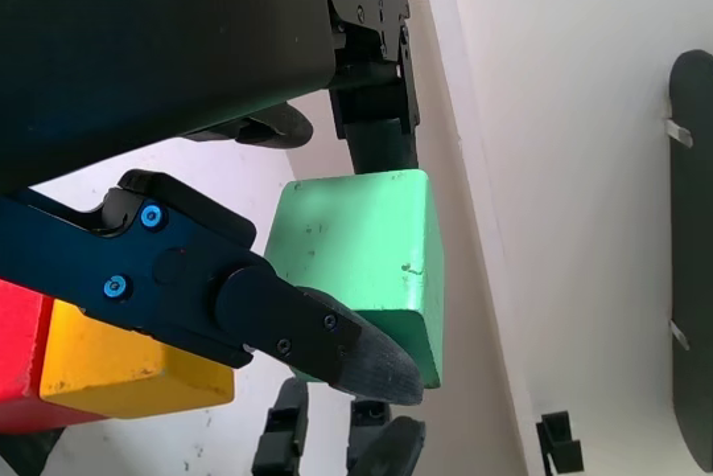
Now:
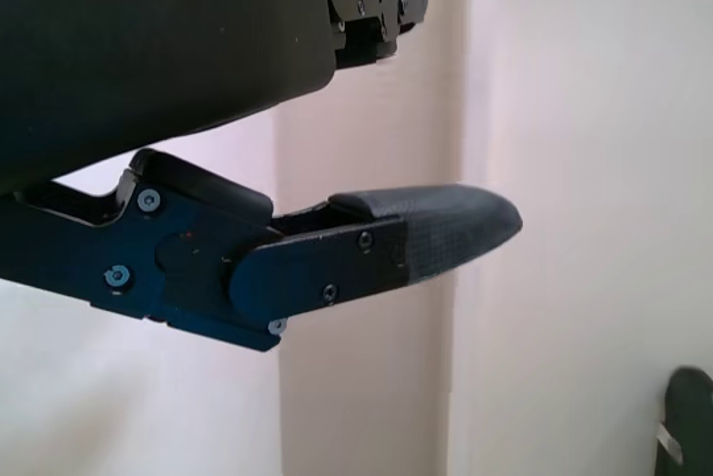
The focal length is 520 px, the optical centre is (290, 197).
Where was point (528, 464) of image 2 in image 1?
[550, 198]
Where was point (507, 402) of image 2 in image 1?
[518, 145]
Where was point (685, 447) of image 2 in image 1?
[693, 130]
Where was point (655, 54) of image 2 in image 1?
out of view
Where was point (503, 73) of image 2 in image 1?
out of view
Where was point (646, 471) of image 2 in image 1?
[661, 170]
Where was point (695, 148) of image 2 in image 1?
out of view
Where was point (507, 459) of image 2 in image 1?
[529, 199]
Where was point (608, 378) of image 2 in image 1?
[611, 92]
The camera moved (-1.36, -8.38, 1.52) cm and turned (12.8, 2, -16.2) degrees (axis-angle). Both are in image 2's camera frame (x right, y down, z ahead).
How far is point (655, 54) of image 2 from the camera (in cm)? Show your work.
Match in image 1: out of view, so can't triangulate
Depth by eye ≈ 47.5 cm
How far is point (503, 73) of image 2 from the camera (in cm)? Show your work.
Match in image 1: out of view, so can't triangulate
Depth by eye ≈ 49.7 cm
